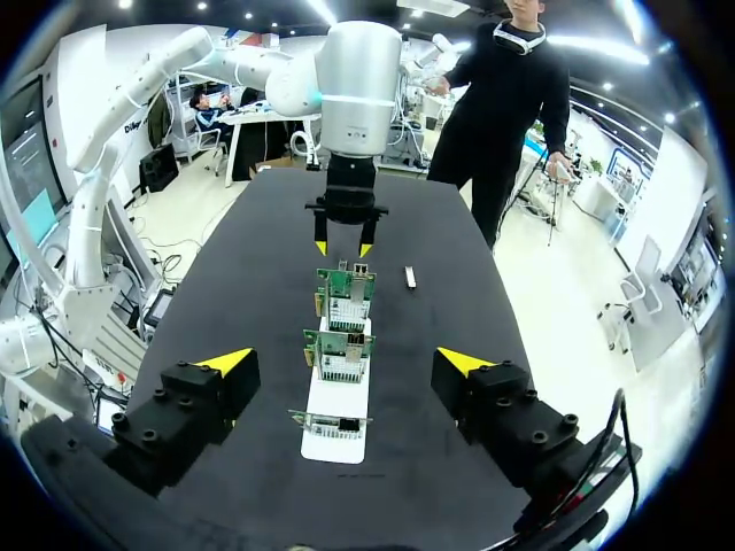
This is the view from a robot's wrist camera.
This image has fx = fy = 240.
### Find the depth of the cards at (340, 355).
approx. 23.3 cm

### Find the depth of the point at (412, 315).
approx. 39.6 cm

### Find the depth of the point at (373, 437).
approx. 25.9 cm

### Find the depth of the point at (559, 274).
approx. 160.4 cm

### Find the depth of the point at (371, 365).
approx. 33.4 cm

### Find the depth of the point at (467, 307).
approx. 41.0 cm

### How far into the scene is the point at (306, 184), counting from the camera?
approx. 68.3 cm

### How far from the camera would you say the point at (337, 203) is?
approx. 32.0 cm

